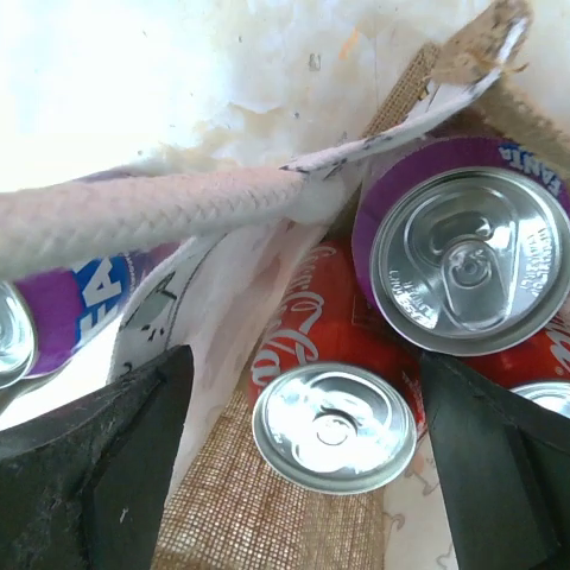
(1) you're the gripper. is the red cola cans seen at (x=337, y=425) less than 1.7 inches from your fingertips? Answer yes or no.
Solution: Yes.
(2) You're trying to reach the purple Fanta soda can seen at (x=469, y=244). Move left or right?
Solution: Right.
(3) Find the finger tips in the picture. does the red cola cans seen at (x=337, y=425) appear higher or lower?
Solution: Lower.
